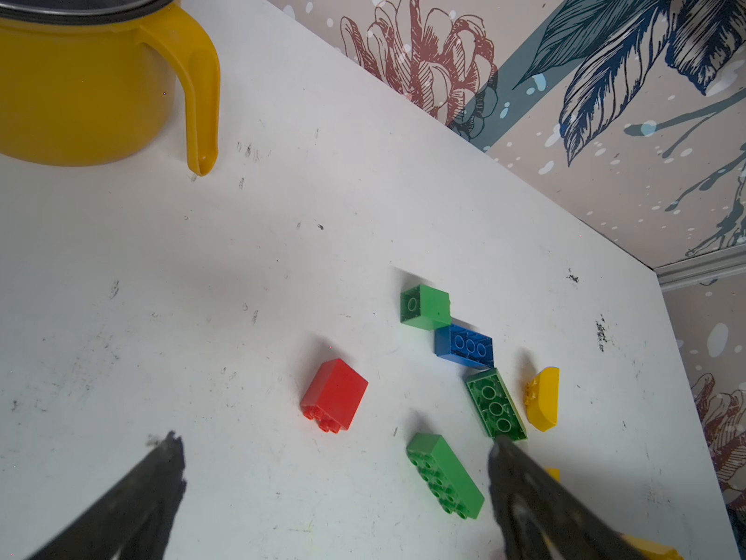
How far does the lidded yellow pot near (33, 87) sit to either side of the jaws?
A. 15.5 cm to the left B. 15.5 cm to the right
A
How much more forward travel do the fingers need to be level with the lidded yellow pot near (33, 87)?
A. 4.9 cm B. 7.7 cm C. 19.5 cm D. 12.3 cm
D
